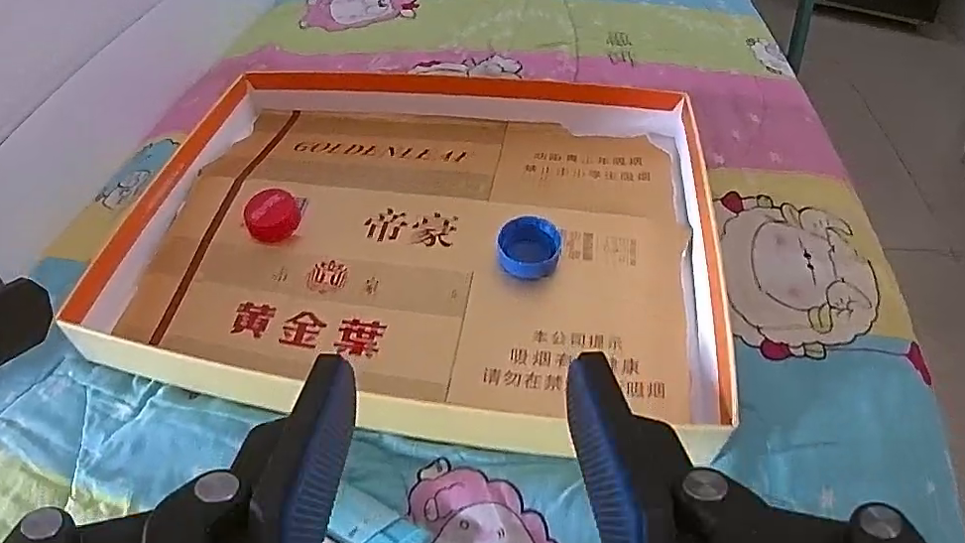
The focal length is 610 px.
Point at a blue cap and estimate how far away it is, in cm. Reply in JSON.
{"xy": [530, 240], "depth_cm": 30.3}
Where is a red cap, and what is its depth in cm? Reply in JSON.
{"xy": [271, 213], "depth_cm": 31.1}
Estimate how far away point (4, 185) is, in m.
0.288
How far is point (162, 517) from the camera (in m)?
0.068
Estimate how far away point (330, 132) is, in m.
0.397
